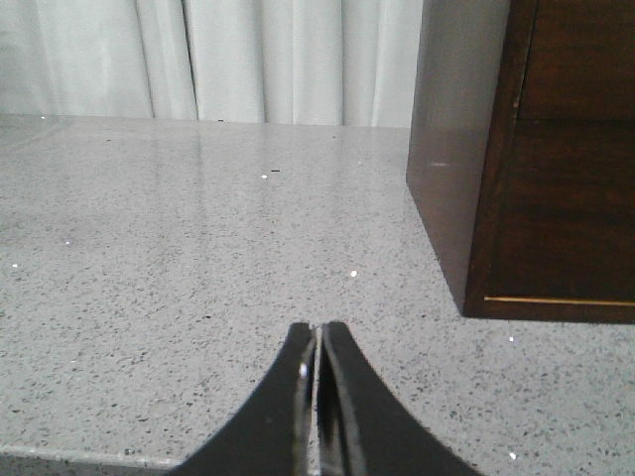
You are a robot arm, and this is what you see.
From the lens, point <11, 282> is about 334 millimeters away.
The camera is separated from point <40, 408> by 230 millimeters.
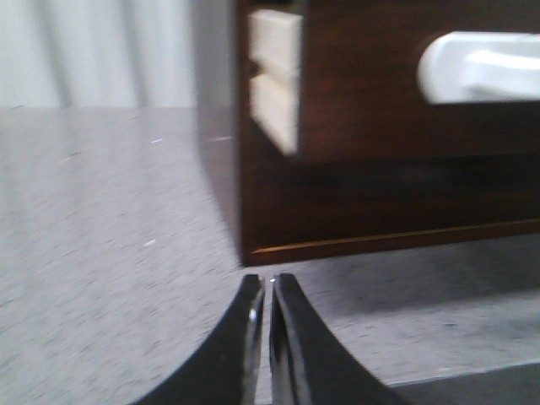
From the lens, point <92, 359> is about 233 millimeters away.
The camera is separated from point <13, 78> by 700 millimeters.
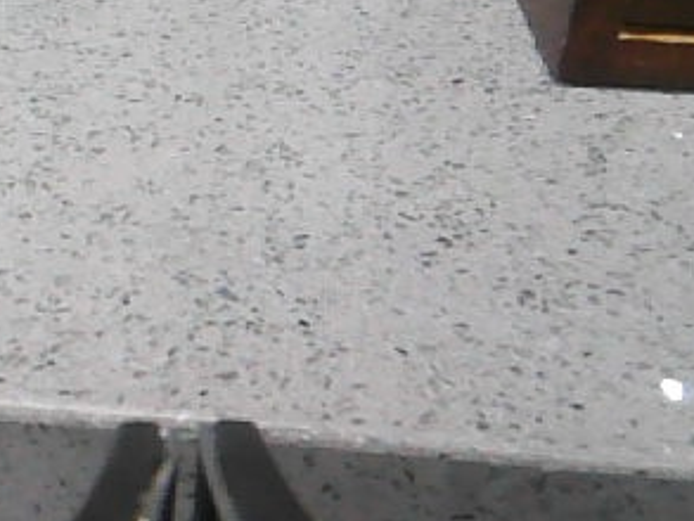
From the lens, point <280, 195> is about 237 millimeters away.
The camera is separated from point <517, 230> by 235 millimeters.
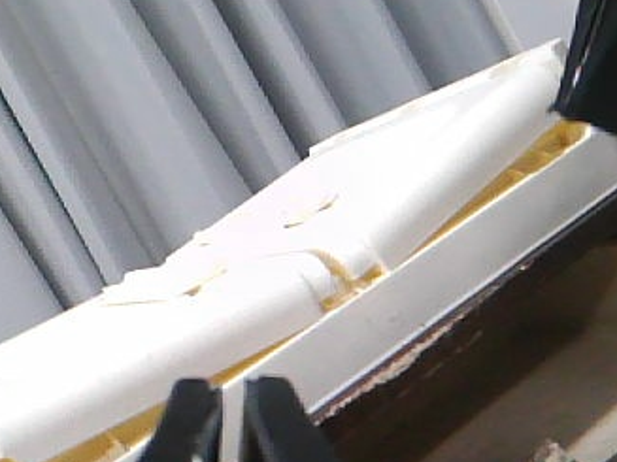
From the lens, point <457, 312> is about 384 millimeters away.
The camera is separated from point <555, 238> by 412 millimeters.
